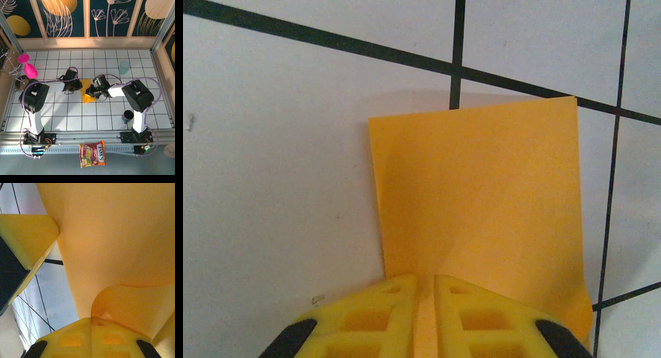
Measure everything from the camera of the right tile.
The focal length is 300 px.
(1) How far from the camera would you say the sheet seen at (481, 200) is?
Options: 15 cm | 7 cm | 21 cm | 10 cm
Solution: 10 cm
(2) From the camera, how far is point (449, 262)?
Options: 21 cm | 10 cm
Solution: 10 cm
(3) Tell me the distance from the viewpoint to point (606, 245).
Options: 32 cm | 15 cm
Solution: 15 cm
